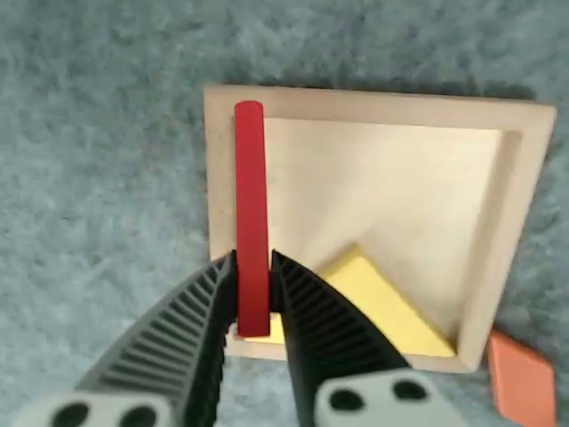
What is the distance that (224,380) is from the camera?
0.21m

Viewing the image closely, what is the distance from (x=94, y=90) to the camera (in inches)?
6.34

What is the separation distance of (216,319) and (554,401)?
0.18m

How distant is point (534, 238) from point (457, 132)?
60 millimetres

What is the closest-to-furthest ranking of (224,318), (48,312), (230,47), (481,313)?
1. (224,318)
2. (230,47)
3. (481,313)
4. (48,312)

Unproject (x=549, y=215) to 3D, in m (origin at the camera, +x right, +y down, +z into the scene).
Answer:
(0.110, 0.000, 0.166)

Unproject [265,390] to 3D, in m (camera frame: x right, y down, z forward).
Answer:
(-0.009, 0.092, 0.211)

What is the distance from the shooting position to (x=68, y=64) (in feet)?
0.52

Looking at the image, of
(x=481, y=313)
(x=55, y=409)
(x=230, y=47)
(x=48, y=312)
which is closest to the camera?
(x=55, y=409)

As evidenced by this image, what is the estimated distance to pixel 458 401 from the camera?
8.05 inches

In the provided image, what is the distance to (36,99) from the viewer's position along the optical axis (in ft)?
0.54

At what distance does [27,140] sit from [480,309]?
0.683 feet

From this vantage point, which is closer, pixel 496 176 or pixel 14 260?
pixel 496 176

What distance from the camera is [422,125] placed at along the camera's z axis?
0.495 ft

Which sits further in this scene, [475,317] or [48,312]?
[48,312]

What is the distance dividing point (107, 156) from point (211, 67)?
0.06m

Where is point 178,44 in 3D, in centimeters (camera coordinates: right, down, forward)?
(-4.0, -6.4, 15.2)

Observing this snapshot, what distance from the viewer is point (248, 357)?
0.20m

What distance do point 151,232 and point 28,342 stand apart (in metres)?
0.10

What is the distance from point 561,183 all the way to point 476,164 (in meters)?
0.04

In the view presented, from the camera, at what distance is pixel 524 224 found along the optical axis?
0.553ft

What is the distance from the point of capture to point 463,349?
185 mm
